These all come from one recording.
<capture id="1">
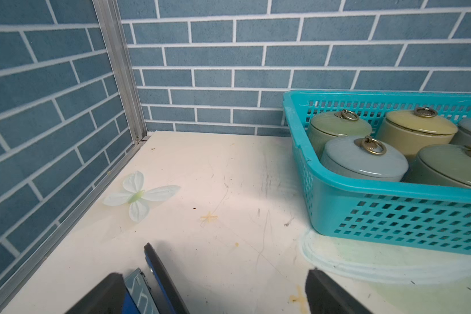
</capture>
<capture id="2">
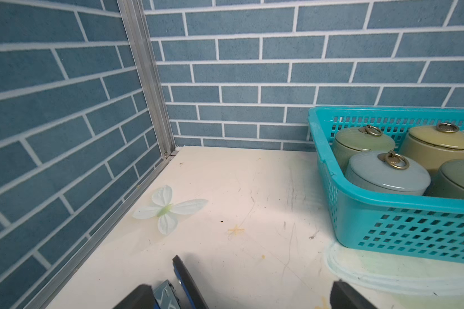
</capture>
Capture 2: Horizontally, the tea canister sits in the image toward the right.
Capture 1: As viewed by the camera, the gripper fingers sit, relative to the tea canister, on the left.
